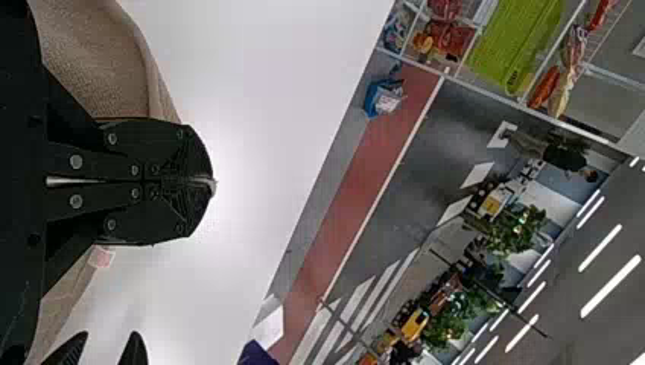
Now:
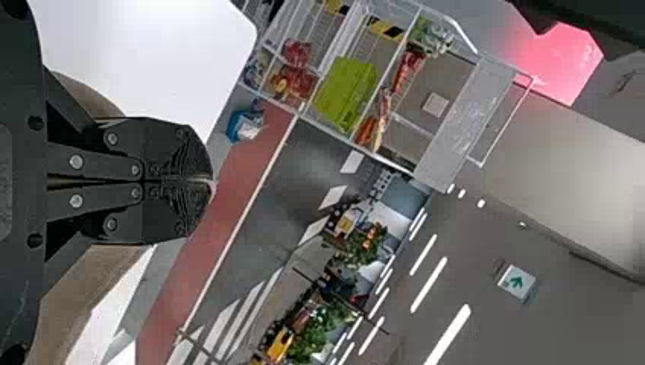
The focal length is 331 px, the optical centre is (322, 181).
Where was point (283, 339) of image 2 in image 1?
[418, 320]
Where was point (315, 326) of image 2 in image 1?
[452, 311]
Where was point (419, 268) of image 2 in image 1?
[592, 263]
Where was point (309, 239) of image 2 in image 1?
[448, 220]
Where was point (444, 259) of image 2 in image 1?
[637, 257]
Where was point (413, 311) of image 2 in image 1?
[584, 315]
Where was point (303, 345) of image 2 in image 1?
[439, 329]
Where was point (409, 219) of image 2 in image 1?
[577, 203]
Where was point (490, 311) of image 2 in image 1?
out of view
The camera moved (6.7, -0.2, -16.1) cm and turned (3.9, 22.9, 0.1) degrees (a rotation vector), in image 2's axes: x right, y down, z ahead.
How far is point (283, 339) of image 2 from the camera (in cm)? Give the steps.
In image 1: (418, 320)
Lens distortion: small
With the camera's turn undone = (418, 320) rotated by (-3.9, -22.9, -0.1) degrees = (284, 342)
Shift in y = 342 - 339 = 3 px, too small to triangulate
Depth ≈ 914.7 cm
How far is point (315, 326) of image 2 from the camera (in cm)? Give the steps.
In image 1: (452, 311)
Lens distortion: small
With the camera's turn undone = (452, 311) rotated by (-3.9, -22.9, -0.1) degrees = (315, 328)
Shift in y = 328 - 326 = 2 px, too small to triangulate
Depth ≈ 1083.6 cm
